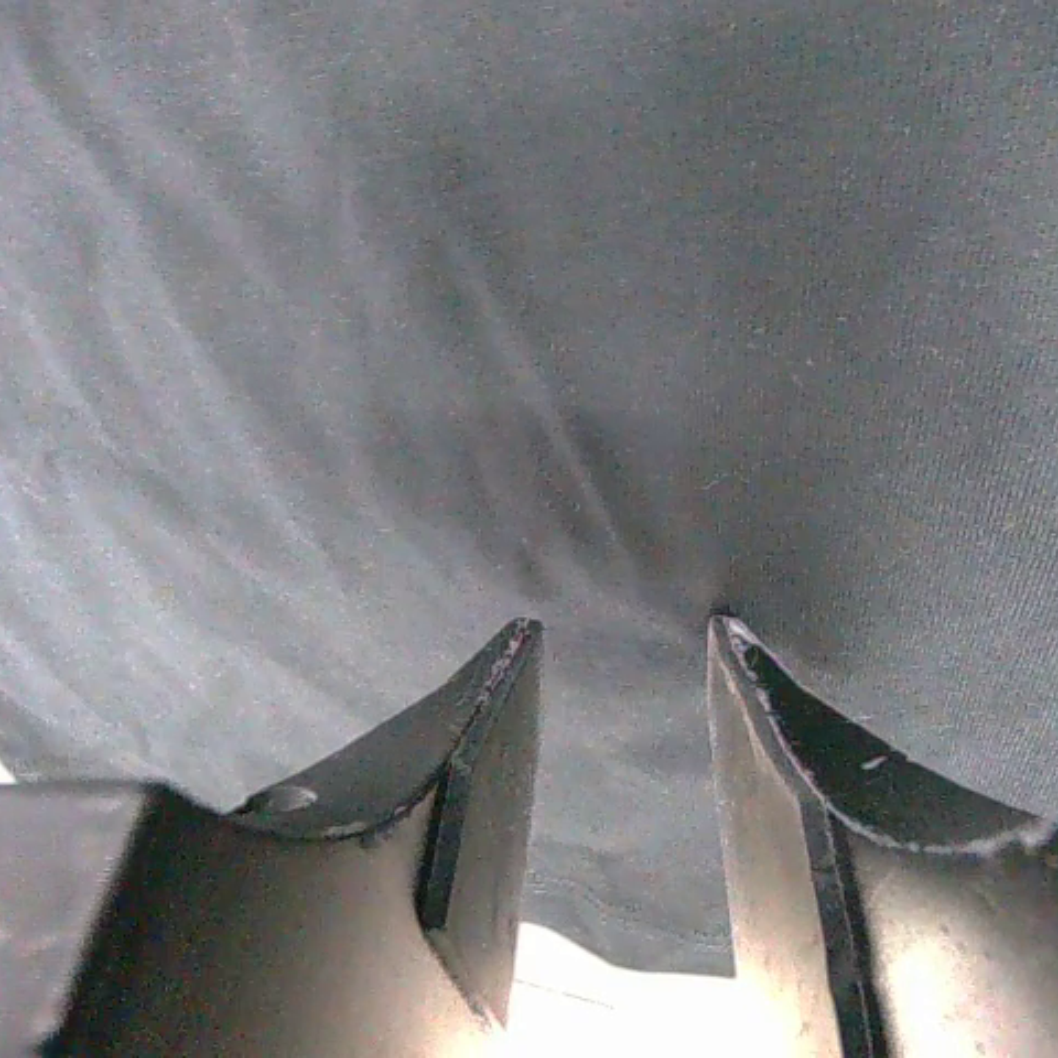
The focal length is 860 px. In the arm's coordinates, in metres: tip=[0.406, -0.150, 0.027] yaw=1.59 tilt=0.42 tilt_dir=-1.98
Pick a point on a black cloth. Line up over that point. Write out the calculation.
Black cloth: at (349, 336)
Where the gripper would land: (634, 621)
Gap right in the image ≈ -0.046 m
Gap up in the image ≈ 0.049 m
Image right, in the arm's axes = (cos(yaw), sin(yaw)) = (cos(1.59), sin(1.59)) = (-0.019, 1.000)
Image up, in the arm's axes = (-sin(yaw), cos(yaw)) = (-1.000, -0.019)
Move = gap right × image right + gap up × image up = -0.046 × (-0.019, 1.000) + 0.049 × (-1.000, -0.019) = (-0.048, -0.047) m
Goal = tip + move = (0.406, -0.150) + (-0.048, -0.047) = (0.358, -0.197) m
Length of the move = √((-0.048)² + (-0.047)²) = 0.067 m
Lined up to begin with (within 0.02 m)? 0.067 ≥ 0.02, so no
